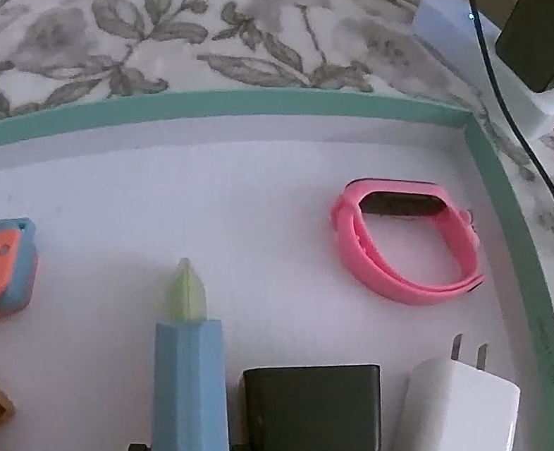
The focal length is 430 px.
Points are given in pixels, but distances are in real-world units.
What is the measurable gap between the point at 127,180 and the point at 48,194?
0.119ft

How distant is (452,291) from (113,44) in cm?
22.6

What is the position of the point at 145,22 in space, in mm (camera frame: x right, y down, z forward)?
(-74, -135, 250)

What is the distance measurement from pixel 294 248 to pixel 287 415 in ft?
0.249

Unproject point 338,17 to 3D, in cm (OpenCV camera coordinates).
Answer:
(4.9, -14.6, 27.7)

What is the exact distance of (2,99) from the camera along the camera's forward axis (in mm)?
210

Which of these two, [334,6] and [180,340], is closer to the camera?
[180,340]

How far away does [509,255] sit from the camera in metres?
0.176

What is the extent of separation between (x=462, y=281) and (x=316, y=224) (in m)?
0.065

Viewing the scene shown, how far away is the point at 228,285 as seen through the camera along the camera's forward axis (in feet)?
0.535

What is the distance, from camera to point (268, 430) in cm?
11.0

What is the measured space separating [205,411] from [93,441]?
0.063 meters

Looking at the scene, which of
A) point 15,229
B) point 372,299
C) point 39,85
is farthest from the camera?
point 39,85

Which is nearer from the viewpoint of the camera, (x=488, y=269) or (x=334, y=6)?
(x=488, y=269)

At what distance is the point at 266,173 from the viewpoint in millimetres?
192

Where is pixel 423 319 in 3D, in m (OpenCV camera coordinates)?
(0.061, 0.035, 0.167)

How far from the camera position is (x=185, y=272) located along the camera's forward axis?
0.133 m

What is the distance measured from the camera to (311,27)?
26.5 centimetres

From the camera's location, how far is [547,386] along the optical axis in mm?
143

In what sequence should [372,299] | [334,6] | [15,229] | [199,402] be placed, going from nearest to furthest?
1. [199,402]
2. [15,229]
3. [372,299]
4. [334,6]

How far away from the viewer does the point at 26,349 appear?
0.456 feet

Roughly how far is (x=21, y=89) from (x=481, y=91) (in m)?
0.282

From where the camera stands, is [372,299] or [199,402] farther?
[372,299]
